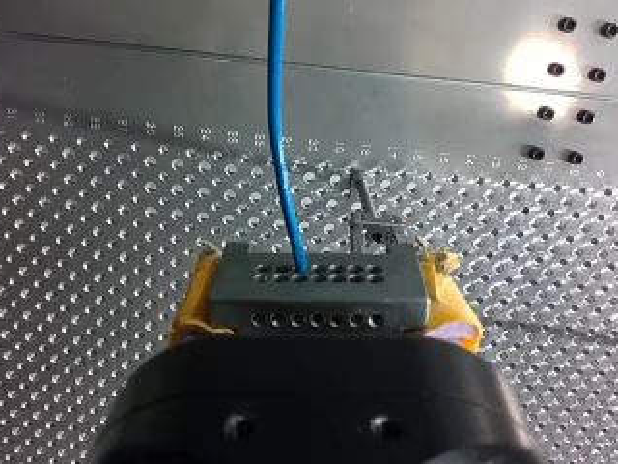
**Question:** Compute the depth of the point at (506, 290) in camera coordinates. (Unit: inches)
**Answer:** roughly 19.6 in

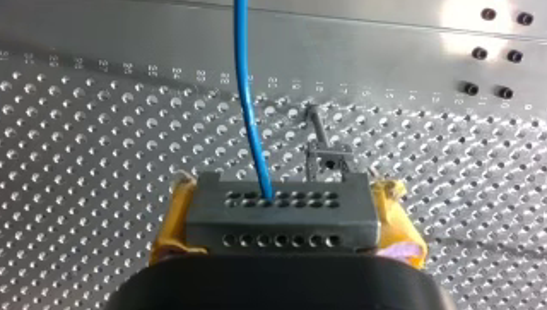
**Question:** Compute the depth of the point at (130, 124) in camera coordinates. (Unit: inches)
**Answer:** roughly 18.5 in

